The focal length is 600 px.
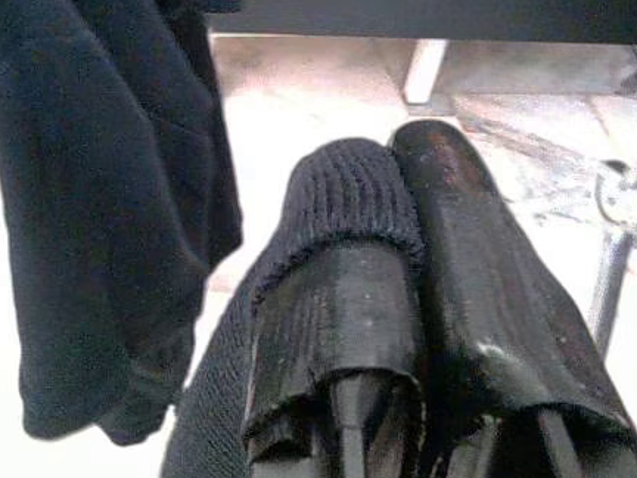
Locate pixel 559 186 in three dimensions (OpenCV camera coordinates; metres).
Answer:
(0.406, -0.090, 1.019)

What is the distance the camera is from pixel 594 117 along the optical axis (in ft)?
3.710

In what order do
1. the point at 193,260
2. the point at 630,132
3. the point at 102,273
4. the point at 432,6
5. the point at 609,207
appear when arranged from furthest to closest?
1. the point at 630,132
2. the point at 432,6
3. the point at 609,207
4. the point at 193,260
5. the point at 102,273

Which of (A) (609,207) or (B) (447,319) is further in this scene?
(A) (609,207)

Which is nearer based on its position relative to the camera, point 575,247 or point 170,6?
point 170,6

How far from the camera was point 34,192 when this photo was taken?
22.9 cm

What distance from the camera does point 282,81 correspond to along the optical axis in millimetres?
1099

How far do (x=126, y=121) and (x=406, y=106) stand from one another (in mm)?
903

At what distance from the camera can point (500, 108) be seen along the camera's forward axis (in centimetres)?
111.9

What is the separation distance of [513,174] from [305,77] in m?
0.414

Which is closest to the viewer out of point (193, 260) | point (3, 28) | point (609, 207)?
point (3, 28)

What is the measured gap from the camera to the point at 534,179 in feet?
3.358

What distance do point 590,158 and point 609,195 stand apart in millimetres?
522

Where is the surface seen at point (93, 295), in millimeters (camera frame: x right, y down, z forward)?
(-101, 25, 269)

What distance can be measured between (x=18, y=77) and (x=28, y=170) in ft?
0.118

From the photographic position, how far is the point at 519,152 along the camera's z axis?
1058mm

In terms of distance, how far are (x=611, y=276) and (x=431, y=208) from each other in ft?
1.992

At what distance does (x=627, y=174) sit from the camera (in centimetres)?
57.8

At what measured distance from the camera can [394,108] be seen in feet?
3.568

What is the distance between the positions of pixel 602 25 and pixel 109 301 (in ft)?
2.853

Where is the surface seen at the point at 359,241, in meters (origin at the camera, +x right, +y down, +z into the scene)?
(0.004, 0.000, 0.063)

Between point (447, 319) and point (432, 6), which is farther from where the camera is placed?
point (432, 6)

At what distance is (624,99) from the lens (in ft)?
3.843
